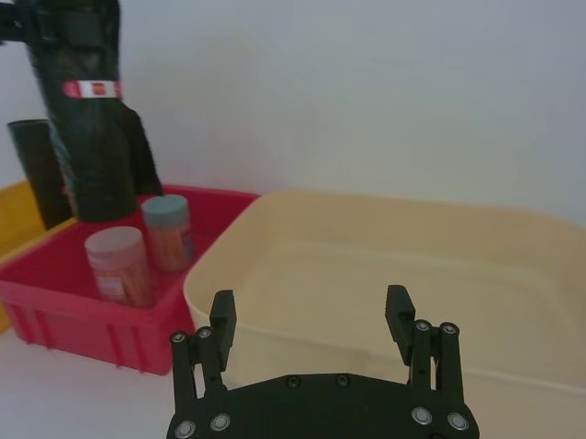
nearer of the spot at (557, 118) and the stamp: Stamp not found
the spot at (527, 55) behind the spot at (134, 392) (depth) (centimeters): 6.4
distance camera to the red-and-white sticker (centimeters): 21.5
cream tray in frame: 1
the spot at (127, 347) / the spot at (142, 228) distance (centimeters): 22.7
